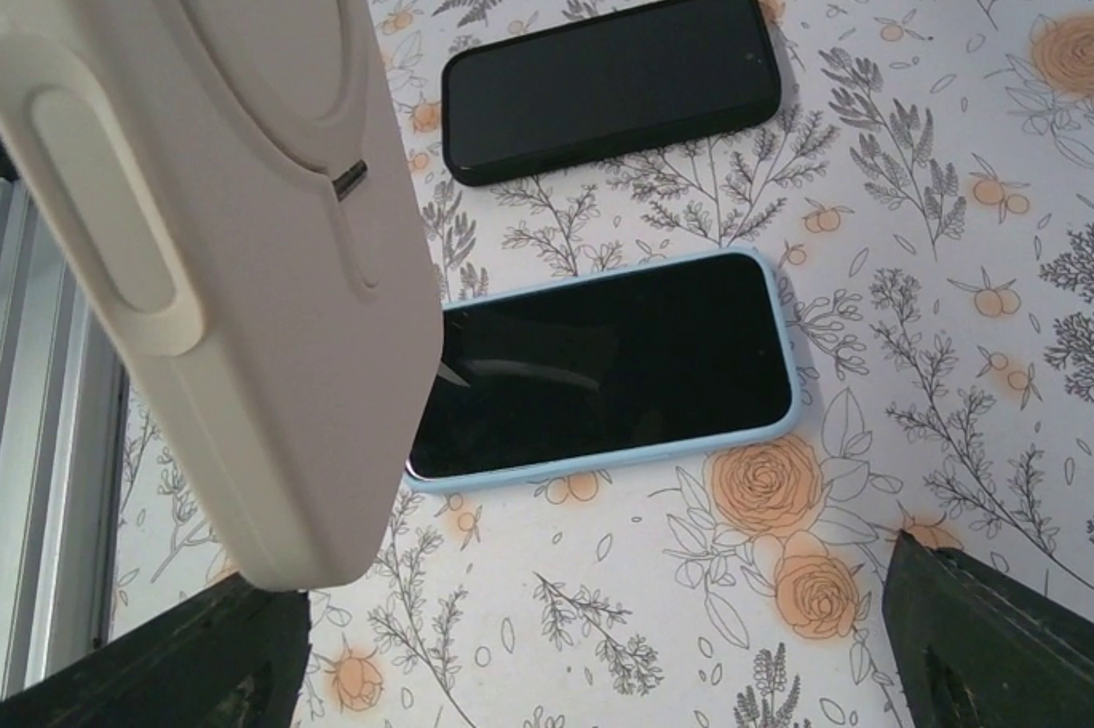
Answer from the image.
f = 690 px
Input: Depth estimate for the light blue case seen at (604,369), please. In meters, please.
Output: 0.257 m
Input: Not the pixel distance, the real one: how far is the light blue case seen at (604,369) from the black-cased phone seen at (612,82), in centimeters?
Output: 13.7 cm
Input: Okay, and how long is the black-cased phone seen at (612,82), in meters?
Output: 0.151 m
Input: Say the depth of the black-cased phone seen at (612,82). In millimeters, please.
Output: 307 mm
